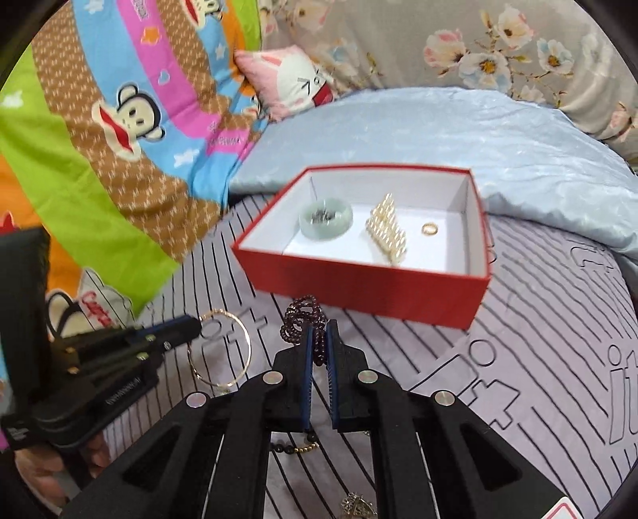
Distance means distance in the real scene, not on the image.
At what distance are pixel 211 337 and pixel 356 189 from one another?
26.5 cm

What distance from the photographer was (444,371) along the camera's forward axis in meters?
0.163

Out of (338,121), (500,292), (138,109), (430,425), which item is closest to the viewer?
(430,425)

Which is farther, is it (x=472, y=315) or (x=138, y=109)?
(x=138, y=109)

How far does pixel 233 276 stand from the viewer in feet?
0.979

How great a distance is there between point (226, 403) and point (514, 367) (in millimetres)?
205

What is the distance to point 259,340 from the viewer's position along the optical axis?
227 mm

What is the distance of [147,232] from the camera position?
0.382 meters

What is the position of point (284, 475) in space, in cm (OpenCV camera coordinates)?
(-2.6, 15.4, 13.5)

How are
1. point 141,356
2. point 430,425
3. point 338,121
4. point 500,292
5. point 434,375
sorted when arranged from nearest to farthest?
point 430,425 → point 141,356 → point 434,375 → point 500,292 → point 338,121

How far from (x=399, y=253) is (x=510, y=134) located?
1.623 feet

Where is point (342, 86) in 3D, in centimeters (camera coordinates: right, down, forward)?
(10.0, -81.4, 88.6)

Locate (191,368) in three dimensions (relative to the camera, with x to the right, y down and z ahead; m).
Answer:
(-0.133, 0.103, 0.216)

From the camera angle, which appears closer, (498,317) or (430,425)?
(430,425)

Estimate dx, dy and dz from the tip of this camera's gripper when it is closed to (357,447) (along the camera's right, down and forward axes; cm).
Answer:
(2.6, 9.2, 1.3)

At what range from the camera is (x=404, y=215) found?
1.009ft

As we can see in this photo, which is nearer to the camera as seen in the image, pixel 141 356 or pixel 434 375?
pixel 141 356

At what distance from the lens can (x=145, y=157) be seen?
0.387 metres

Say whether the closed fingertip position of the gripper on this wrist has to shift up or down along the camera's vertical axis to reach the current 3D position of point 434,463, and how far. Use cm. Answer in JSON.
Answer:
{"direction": "down", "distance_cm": 2.0}

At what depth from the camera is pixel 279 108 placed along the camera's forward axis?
0.750 meters

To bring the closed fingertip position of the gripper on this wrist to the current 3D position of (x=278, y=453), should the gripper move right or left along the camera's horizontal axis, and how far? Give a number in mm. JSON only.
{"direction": "left", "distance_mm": 34}

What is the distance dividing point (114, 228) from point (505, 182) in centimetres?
61.5

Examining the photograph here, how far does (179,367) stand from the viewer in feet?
0.718

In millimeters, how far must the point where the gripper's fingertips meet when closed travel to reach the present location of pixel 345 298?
89

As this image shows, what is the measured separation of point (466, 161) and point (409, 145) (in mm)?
115

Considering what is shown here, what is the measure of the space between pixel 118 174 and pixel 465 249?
1.839ft

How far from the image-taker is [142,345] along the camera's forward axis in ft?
0.381
